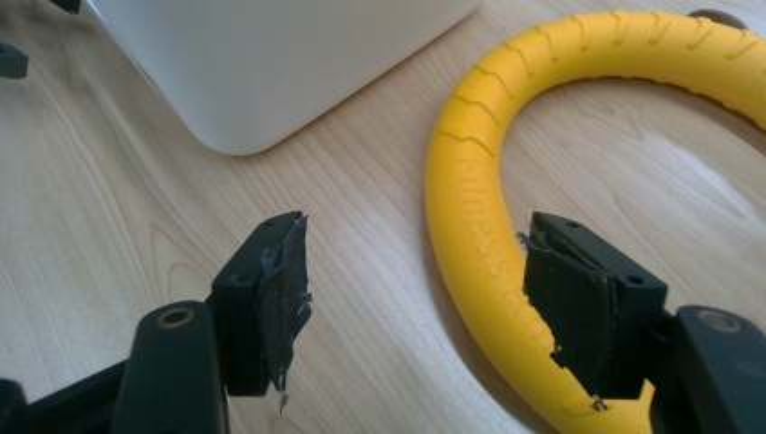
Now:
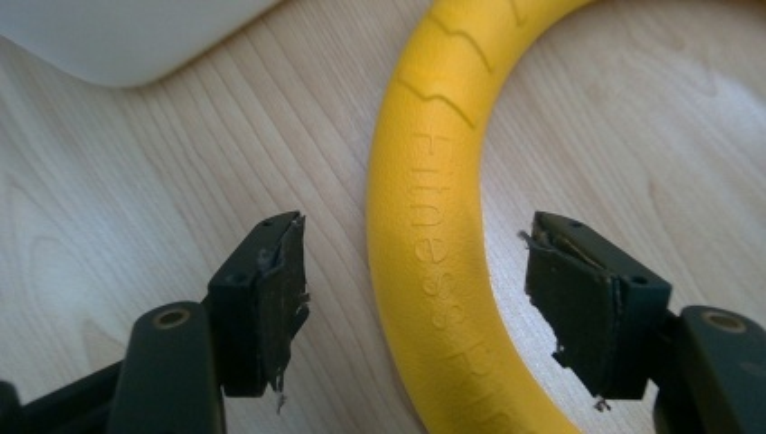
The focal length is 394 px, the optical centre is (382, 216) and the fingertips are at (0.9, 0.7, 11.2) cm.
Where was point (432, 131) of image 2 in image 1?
[469, 157]
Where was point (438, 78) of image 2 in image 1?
[467, 128]
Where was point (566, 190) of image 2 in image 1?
[559, 206]
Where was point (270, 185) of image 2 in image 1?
[348, 216]
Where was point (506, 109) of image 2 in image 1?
[506, 155]
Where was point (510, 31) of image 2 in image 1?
[505, 101]
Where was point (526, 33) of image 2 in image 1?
[515, 102]
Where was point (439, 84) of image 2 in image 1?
[468, 131]
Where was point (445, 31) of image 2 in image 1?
[466, 102]
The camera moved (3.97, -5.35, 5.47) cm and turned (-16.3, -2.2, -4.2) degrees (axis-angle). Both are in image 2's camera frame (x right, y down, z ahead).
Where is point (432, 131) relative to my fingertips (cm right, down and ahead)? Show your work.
Match in image 1: (469, 157)
Lens distortion: small
Without the rotation = (469, 157) rotated by (16.3, 2.2, 4.2) degrees = (502, 41)
Disparity in y = 41 − 131 = -90 px
Pixels from centre = 41 − 216 = -175 px
Depth = (focal length × move down − pixels from centre × move ahead) / disparity = (394 × (-5.35) − (-175) × 5.47) / (-90) = (-2107.9 − (-957.25)) / (-90) = -1150.65 / (-90) = 12.8 cm
Right of the camera = (x − centre x) × depth / focal length = (432 − 382) × 12.8 / 394 = 1.6 cm
Down from the camera = (y − centre y) × depth / focal length = (131 − 216) × 12.8 / 394 = -2.8 cm
Offset = (right, down, depth) − fingertips = (1.6, -2.8, 12.8) − (0.9, 0.7, 11.2) = (0.7, -3.5, 1.6) cm
Between the fingers? no
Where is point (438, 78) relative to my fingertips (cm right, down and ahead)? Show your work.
Match in image 1: (467, 128)
Lens distortion: small
Without the rotation = (467, 128) rotated by (16.3, 2.2, 4.2) degrees = (505, 5)
Disparity in y = 5 − 78 = -73 px
Pixels from centre = 5 − 216 = -211 px
Depth = (focal length × move down − pixels from centre × move ahead) / disparity = (394 × (-5.35) − (-211) × 5.47) / (-73) = (-2107.9 − (-1154.17)) / (-73) = -953.73 / (-73) = 13.1 cm
Right of the camera = (x − centre x) × depth / focal length = (438 − 382) × 13.1 / 394 = 1.9 cm
Down from the camera = (y − centre y) × depth / focal length = (78 − 216) × 13.1 / 394 = -4.6 cm
Offset = (right, down, depth) − fingertips = (1.9, -4.6, 13.1) − (0.9, 0.7, 11.2) = (1.0, -5.3, 1.9) cm
Between the fingers? no
